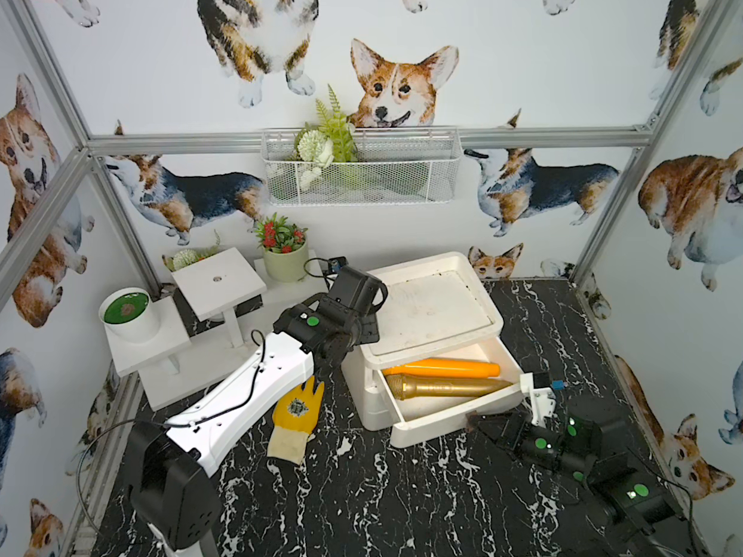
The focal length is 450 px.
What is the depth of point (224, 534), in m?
0.826
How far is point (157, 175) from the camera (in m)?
1.014
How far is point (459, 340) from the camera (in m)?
0.802
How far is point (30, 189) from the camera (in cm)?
78.5
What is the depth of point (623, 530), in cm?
54.2
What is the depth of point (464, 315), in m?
0.848
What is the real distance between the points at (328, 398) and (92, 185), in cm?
70.4
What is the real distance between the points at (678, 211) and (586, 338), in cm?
34.9
